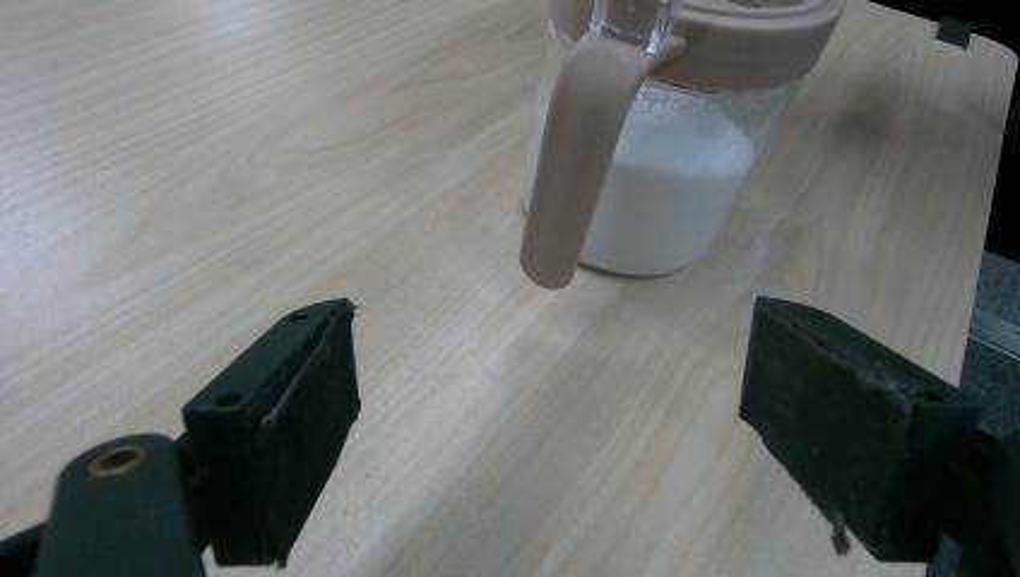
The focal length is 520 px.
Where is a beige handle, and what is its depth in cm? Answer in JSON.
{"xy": [607, 66], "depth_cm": 11.3}
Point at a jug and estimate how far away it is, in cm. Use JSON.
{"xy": [669, 78], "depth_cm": 13.0}
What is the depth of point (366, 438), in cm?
14.5
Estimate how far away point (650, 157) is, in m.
0.154
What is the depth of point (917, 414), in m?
0.061
